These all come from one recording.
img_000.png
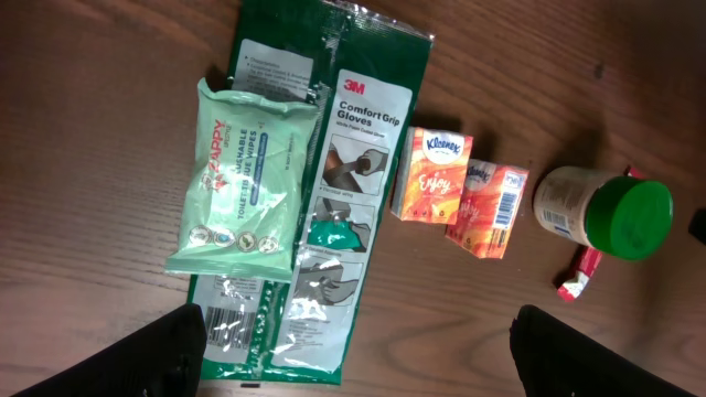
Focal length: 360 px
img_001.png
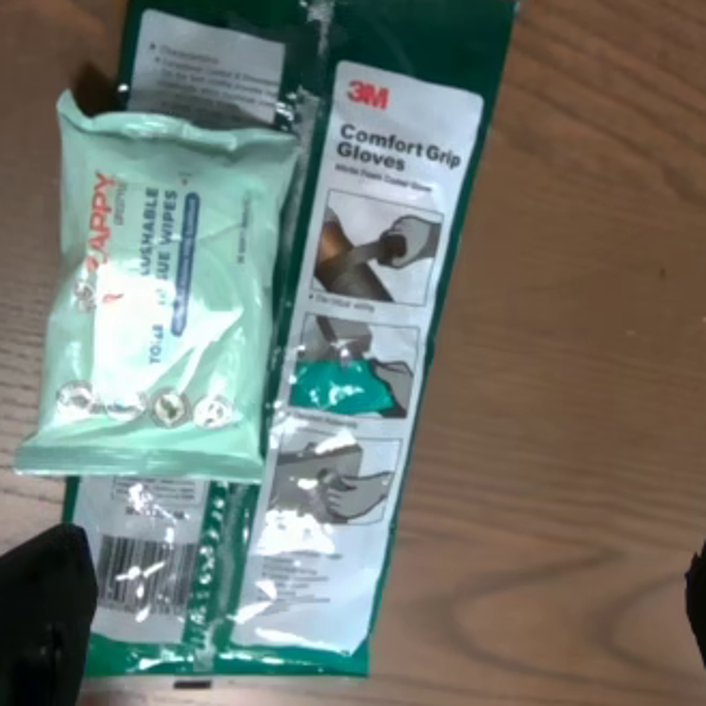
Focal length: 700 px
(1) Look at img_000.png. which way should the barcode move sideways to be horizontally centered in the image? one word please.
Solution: right
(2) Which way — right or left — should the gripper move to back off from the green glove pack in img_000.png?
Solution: right
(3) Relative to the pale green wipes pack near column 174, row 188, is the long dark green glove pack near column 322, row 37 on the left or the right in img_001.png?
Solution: right
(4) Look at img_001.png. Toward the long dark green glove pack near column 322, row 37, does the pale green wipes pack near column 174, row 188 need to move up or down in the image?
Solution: up
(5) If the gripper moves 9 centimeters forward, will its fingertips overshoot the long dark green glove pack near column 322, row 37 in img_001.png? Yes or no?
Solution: no
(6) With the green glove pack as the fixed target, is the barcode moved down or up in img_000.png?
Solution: up
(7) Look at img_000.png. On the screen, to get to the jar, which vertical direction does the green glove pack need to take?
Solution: down
